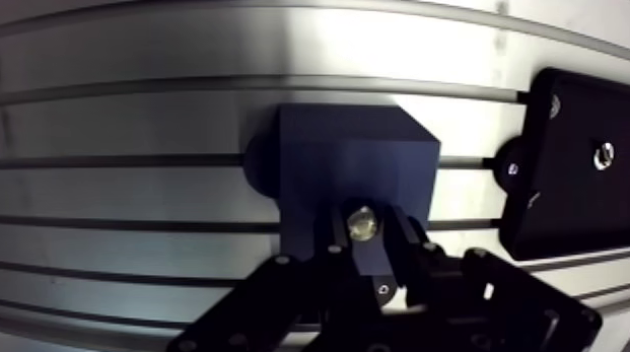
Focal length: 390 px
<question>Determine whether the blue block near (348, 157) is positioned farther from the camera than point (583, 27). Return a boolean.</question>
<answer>false</answer>
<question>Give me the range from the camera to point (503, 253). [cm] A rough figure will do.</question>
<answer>I'd estimate 29 centimetres.</answer>
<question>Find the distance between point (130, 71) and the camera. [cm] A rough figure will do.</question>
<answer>21 centimetres or so.</answer>
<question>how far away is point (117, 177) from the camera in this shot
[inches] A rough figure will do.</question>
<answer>That's 10 inches.</answer>
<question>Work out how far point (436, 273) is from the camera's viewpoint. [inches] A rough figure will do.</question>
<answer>5 inches.</answer>
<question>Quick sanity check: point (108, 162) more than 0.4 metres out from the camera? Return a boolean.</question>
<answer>false</answer>
